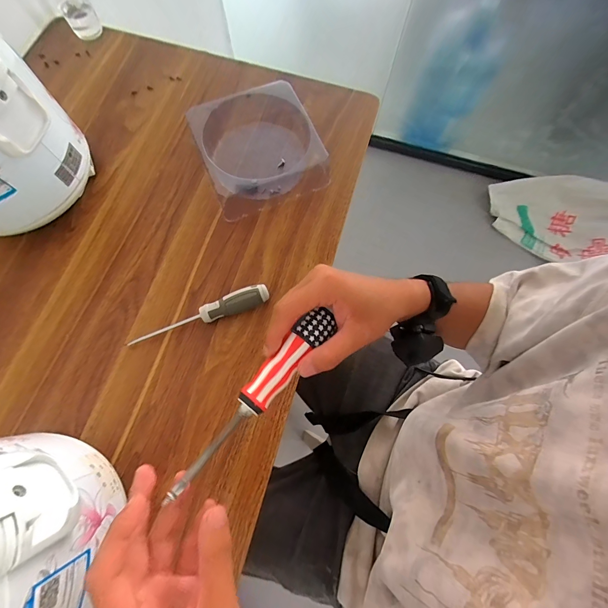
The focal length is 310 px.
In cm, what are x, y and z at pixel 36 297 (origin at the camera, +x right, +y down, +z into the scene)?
(-35.2, -0.9, 40.6)

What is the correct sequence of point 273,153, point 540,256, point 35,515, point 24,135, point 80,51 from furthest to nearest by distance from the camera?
1. point 540,256
2. point 80,51
3. point 273,153
4. point 24,135
5. point 35,515

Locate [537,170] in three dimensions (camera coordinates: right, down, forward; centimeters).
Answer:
(97.0, -55.5, 128.5)

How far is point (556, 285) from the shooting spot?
347 millimetres

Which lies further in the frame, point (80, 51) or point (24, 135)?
point (80, 51)

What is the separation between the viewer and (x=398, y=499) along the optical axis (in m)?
0.35

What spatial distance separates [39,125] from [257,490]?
0.48 m

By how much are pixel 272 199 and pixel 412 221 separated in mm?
1344

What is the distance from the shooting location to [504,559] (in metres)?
0.23

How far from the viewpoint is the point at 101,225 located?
0.44m

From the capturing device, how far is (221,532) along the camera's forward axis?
200 millimetres

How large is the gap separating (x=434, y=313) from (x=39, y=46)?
0.78 m

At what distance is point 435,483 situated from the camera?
327mm

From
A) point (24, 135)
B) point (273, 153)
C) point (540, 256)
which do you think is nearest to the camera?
point (24, 135)

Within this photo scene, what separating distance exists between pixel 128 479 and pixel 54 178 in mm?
370

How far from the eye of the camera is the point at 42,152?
0.36m

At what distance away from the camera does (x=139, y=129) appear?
1.618ft

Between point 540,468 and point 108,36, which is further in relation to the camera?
point 108,36

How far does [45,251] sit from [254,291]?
30.3 centimetres

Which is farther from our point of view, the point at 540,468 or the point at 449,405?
the point at 449,405

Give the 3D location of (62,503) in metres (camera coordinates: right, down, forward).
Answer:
(-0.176, 0.146, 0.226)

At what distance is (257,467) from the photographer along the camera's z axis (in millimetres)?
354

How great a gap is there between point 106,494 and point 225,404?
0.444 ft
